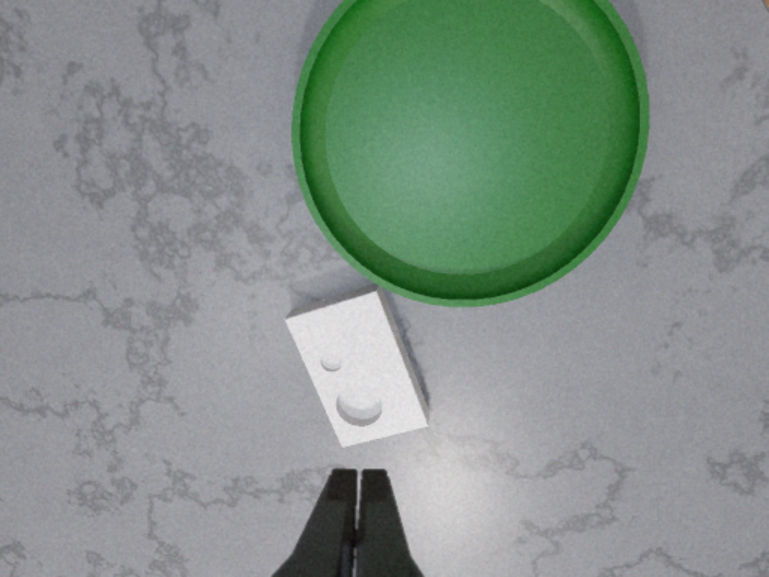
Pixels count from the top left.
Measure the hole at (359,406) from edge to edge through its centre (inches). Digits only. 1.1
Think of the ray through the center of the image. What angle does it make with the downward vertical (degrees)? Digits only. 21
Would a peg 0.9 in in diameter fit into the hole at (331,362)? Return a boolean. false
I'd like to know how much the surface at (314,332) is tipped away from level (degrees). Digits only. 0
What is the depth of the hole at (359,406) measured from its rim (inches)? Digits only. 0.3
